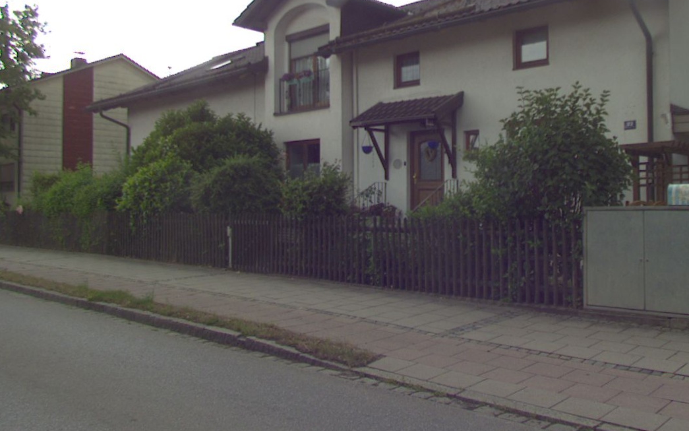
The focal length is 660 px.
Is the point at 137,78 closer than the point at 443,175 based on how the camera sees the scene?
No

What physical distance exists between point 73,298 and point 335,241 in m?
3.84

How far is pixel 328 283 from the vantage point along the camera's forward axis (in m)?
10.3

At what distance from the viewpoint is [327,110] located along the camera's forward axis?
16223mm

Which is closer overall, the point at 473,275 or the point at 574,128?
the point at 574,128

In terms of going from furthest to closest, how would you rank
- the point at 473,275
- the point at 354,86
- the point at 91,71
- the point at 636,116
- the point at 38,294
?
the point at 91,71
the point at 354,86
the point at 636,116
the point at 38,294
the point at 473,275

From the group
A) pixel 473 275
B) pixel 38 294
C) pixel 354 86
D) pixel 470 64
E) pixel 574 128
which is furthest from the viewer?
pixel 354 86

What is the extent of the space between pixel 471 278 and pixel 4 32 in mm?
26503

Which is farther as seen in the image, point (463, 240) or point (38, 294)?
point (38, 294)

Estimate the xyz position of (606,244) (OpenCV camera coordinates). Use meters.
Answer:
(2.91, 0.32, 7.19)

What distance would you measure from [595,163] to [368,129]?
7.76 m

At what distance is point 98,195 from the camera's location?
16.2 meters

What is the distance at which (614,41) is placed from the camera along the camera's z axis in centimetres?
1139

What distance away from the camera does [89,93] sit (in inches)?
1336

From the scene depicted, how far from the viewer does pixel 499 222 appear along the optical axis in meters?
8.16

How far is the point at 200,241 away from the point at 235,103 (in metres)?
7.68

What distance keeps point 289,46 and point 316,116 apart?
8.79ft

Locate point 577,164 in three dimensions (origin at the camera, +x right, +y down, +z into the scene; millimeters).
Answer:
(2740, -588, 7579)

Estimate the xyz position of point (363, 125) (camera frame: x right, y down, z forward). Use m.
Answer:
(0.43, -1.93, 14.43)

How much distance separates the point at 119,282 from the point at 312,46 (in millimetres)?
8490

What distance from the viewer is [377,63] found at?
1548cm

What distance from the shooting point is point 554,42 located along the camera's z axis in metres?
12.2

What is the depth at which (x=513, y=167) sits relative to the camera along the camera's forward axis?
27.2 feet
